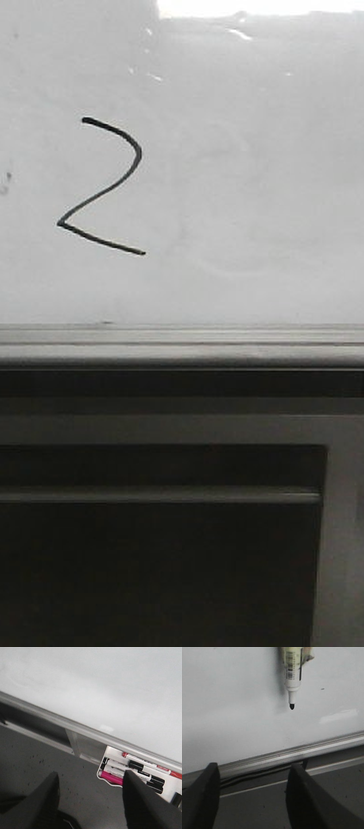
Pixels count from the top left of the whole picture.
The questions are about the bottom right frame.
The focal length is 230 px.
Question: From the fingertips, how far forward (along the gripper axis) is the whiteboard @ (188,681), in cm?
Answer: roughly 10.8 centimetres

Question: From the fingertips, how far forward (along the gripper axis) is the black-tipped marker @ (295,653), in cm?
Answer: roughly 9.9 centimetres

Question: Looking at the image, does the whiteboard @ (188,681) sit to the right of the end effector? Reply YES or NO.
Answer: NO

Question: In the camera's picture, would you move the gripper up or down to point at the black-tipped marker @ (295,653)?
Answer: up

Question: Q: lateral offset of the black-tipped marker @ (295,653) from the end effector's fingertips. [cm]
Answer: right by 3.6 centimetres

